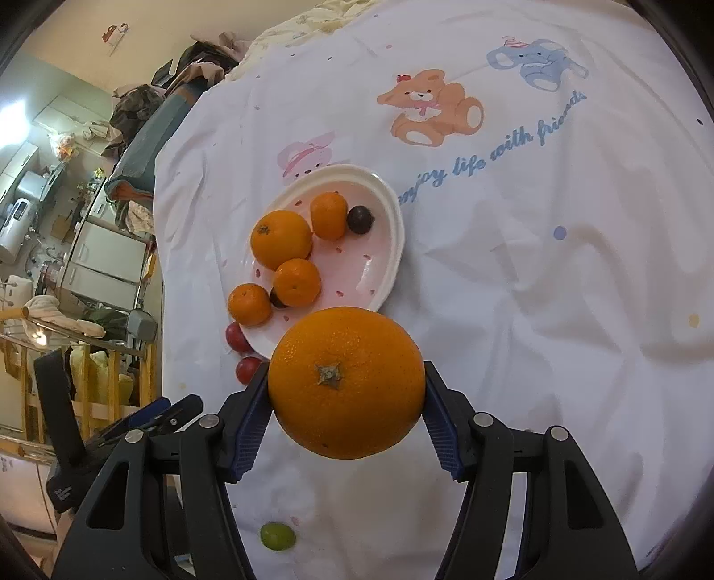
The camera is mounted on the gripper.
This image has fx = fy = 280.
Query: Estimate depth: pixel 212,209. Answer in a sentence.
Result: I'd estimate 15.7 inches.
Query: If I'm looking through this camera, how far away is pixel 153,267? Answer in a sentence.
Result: That's 79.0 inches.
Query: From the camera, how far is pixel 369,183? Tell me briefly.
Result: 9.2 inches from the camera.
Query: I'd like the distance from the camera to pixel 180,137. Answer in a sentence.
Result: I'd say 19.0 inches.
